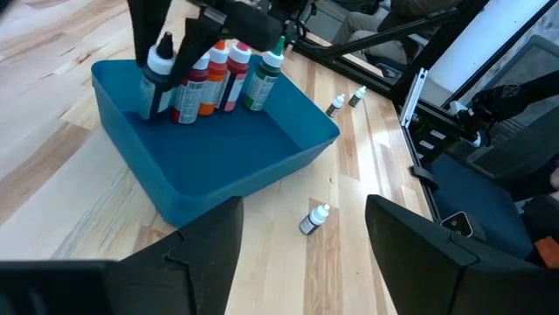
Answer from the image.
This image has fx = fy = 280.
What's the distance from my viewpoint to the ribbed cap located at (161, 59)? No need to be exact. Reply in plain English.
In this image, the depth of the ribbed cap located at (161, 59) is roughly 27 centimetres.

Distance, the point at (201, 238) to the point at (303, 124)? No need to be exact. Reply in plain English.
Measured point to point, the point at (201, 238) and the point at (303, 124) are 37 centimetres apart.

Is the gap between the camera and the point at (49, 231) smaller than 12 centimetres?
nope

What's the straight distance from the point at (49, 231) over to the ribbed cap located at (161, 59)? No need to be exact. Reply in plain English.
The distance from the point at (49, 231) to the ribbed cap located at (161, 59) is 18 centimetres.

